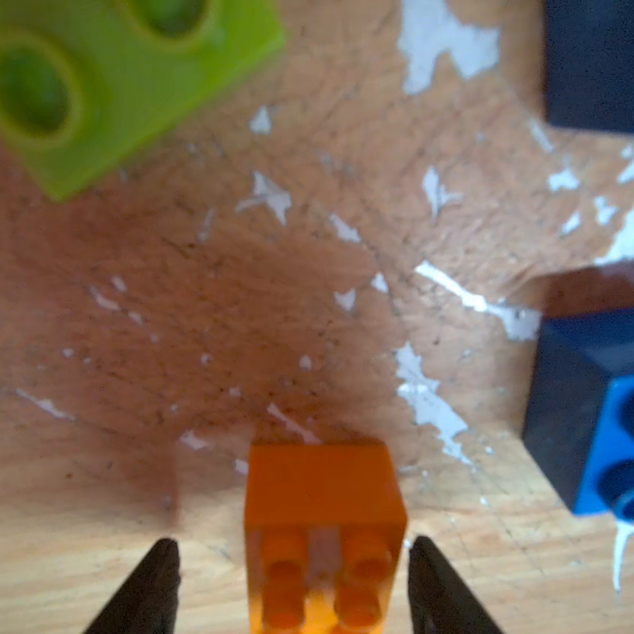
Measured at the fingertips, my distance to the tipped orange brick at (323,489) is 2.6 cm.
